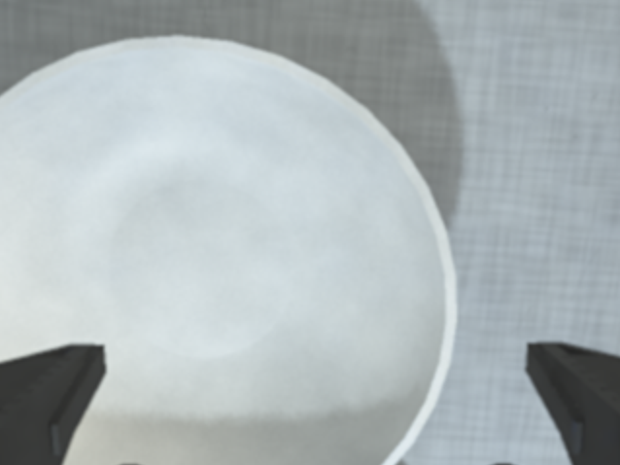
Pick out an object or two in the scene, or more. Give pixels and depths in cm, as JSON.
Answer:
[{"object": "bowl", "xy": [195, 261], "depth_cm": 27.8}]

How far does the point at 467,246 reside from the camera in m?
0.281

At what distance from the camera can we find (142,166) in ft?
0.881

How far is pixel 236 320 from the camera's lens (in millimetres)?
284

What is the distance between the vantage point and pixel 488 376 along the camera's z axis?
295 mm

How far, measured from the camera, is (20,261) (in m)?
0.268

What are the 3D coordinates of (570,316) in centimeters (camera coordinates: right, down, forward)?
(9.1, 2.9, 28.8)

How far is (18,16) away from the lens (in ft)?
0.853

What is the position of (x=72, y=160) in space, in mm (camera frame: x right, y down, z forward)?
(-76, -23, 261)

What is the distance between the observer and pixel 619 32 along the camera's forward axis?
262 mm

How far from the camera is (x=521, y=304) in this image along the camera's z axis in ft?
0.942
